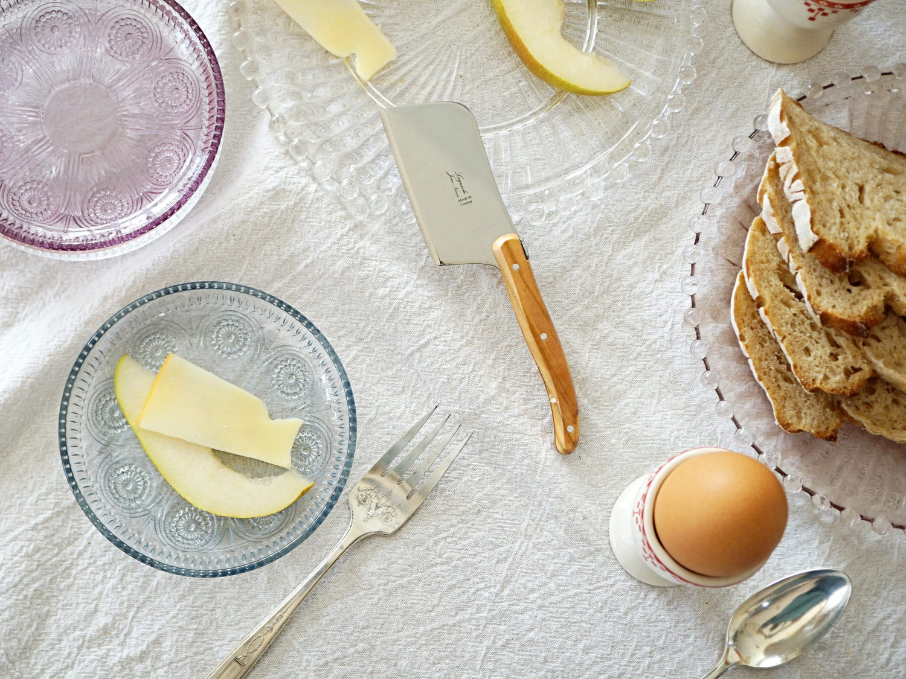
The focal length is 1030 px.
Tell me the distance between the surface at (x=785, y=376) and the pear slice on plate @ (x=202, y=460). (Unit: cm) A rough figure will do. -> 24
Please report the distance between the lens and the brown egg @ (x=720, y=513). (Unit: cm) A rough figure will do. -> 36
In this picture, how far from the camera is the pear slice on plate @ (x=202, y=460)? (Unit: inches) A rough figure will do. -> 16
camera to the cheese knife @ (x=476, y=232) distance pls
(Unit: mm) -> 436
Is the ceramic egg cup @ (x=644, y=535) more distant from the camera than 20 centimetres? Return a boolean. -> true
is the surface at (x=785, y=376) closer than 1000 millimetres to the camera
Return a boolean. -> true
